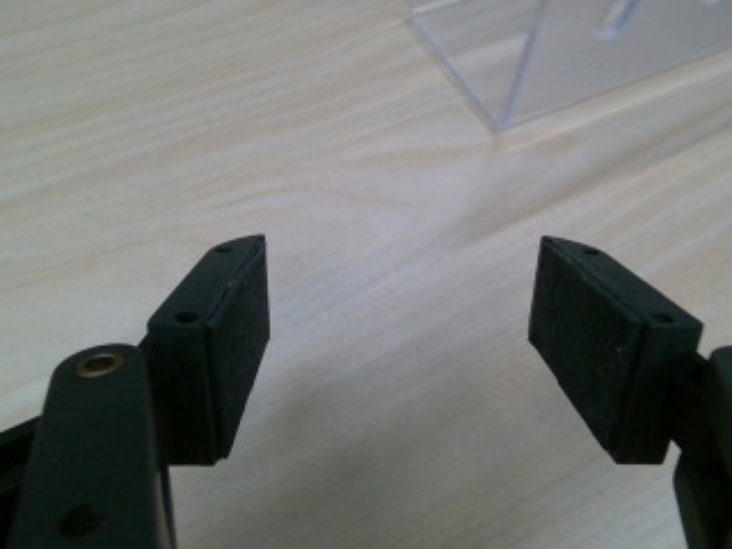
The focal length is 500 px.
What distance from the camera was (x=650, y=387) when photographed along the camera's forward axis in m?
0.075

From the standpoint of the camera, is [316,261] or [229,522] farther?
[316,261]

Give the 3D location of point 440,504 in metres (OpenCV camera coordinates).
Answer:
(0.017, 0.052, 0.112)

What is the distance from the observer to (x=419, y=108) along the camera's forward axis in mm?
167

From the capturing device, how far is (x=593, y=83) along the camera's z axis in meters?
0.174

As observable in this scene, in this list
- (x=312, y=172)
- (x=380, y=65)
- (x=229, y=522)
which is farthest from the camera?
(x=380, y=65)

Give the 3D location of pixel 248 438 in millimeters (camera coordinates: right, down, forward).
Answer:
(-28, 39, 117)

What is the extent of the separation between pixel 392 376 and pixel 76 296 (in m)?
0.087

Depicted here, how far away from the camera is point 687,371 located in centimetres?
7.4

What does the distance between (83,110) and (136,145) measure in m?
0.025

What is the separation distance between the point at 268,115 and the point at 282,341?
0.259 ft

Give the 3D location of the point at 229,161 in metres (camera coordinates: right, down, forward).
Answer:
(-0.042, -0.035, 0.155)

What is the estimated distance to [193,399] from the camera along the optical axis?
0.073 meters

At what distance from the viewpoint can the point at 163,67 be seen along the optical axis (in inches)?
6.80

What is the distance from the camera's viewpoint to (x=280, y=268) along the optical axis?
13.8 cm

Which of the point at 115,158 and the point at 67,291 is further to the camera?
the point at 115,158

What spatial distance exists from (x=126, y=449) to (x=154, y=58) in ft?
0.530

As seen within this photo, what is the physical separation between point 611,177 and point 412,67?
0.077 meters

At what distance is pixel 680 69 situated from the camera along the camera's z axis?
0.179 metres

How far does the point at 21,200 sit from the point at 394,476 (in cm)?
13.2

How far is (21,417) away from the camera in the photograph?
0.388ft

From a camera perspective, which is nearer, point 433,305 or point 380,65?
point 433,305

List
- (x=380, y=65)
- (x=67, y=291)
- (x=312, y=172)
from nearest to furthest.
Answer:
(x=67, y=291) → (x=312, y=172) → (x=380, y=65)
